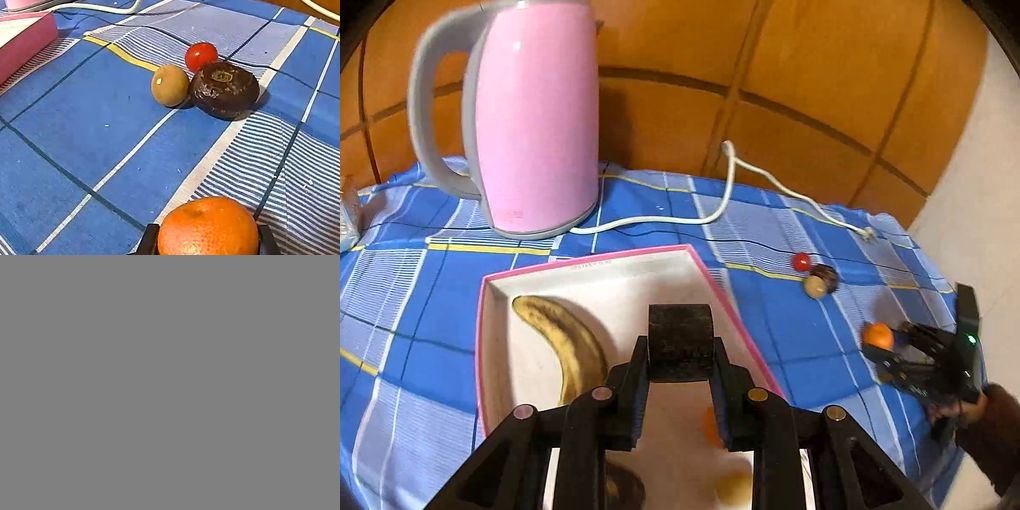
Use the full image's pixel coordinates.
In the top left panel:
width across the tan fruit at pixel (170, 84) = 0.025 metres
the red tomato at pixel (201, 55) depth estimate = 0.196 metres
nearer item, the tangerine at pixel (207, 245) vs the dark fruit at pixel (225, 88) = The tangerine
